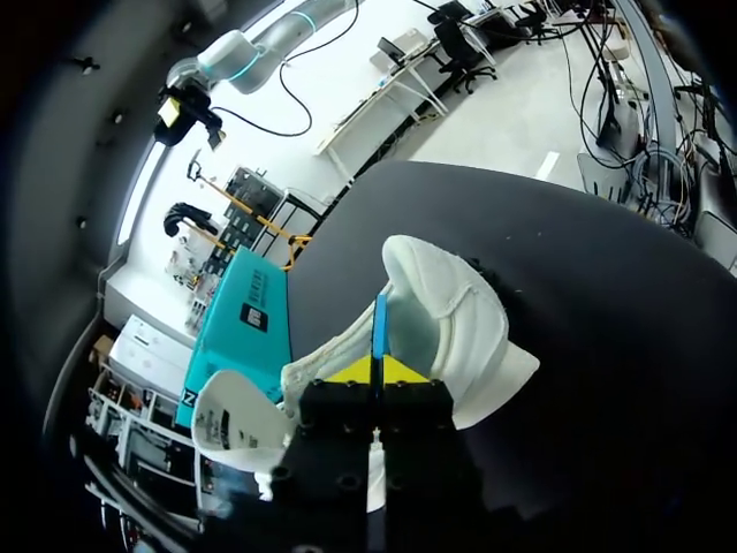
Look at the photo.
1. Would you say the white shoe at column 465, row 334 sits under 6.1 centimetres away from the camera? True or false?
false
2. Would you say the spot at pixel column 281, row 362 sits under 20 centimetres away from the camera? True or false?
false
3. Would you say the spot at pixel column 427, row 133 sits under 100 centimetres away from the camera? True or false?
false
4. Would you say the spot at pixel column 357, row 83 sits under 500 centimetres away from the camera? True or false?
true
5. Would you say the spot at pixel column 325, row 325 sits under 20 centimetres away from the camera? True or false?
false
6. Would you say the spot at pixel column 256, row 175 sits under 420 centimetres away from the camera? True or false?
true
